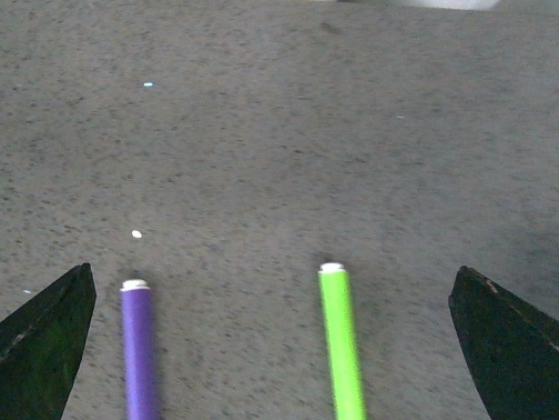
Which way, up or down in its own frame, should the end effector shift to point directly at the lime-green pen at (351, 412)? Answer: down
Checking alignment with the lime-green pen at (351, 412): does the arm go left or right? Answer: right
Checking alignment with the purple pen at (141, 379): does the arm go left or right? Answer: left
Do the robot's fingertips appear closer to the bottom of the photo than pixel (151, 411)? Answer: no
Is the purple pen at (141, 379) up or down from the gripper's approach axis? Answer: down
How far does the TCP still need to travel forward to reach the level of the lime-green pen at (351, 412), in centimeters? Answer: about 6.7 centimeters
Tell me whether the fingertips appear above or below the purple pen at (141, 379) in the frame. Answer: above
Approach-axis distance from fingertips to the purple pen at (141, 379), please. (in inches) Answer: about 2.9 inches
